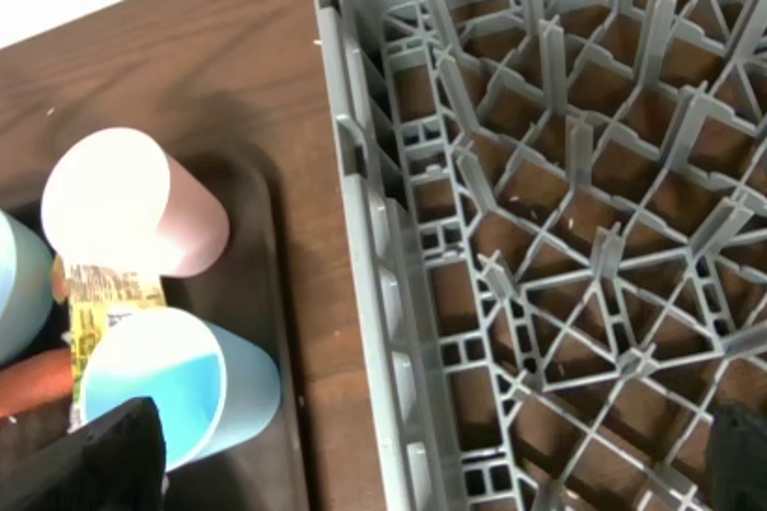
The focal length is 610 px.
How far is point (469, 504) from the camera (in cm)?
30.4
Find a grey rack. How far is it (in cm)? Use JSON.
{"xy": [687, 105], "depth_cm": 27.3}
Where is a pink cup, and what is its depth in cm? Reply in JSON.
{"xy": [120, 202], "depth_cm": 35.6}
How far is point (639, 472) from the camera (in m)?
0.30
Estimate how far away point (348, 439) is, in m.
0.34
